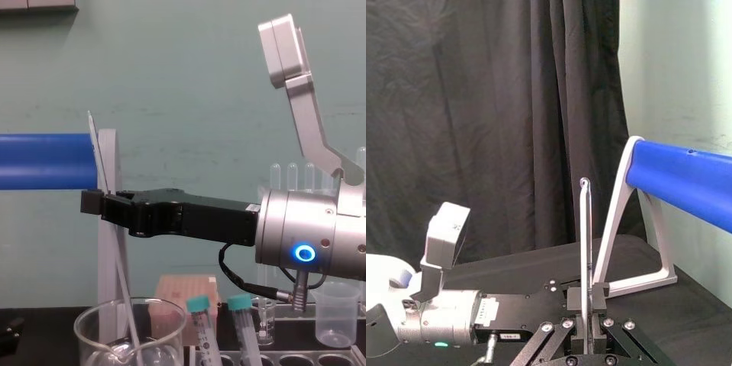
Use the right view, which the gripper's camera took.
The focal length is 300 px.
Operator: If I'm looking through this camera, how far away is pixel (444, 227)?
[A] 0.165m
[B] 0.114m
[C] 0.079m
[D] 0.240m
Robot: D
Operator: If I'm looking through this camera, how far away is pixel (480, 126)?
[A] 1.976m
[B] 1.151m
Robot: B
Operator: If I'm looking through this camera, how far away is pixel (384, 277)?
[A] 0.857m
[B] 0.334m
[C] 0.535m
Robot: B
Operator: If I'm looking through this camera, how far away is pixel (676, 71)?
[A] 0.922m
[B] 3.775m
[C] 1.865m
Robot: A
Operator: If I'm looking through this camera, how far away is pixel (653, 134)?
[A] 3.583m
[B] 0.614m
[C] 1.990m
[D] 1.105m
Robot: D
